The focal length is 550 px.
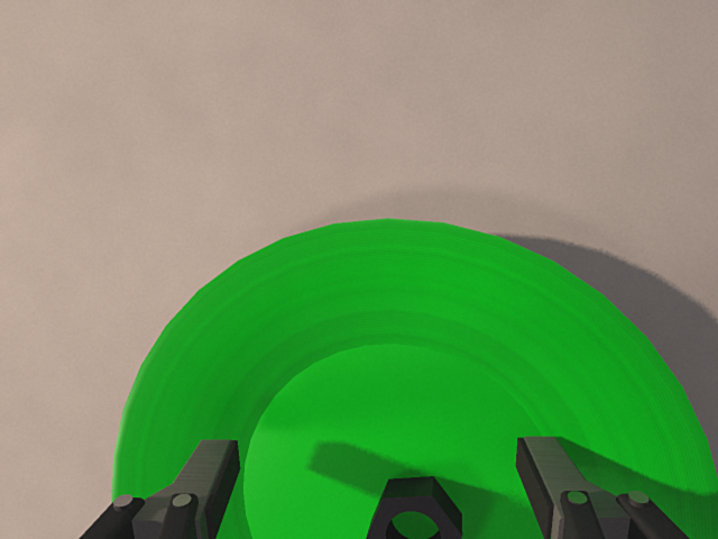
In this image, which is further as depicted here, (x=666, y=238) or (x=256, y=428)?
(x=256, y=428)

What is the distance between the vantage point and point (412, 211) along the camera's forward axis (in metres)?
0.18

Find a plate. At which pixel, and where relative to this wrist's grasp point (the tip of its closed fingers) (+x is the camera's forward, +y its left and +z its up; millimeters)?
[407,386], offset (7, -10, 19)

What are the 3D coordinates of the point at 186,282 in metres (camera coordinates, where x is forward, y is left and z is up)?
(0.192, 0.060, -0.005)

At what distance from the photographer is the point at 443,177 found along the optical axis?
17.5 centimetres

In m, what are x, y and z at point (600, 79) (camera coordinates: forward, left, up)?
(0.165, -0.072, 0.057)

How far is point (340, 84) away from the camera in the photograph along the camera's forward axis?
0.585ft

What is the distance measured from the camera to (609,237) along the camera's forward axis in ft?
0.55

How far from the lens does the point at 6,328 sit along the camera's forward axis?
20.6cm

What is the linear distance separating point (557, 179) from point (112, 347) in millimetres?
163

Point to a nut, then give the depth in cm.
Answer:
[415, 499], 16.5 cm

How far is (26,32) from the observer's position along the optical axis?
197mm

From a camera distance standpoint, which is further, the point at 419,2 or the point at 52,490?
the point at 52,490

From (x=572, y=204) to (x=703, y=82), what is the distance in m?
0.05

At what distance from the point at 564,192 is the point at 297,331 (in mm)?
94

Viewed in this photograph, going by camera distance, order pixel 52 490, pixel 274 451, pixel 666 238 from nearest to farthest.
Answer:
pixel 666 238 → pixel 274 451 → pixel 52 490

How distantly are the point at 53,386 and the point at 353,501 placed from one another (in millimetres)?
119

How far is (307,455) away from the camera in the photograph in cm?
18.5

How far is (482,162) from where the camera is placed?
6.78 inches
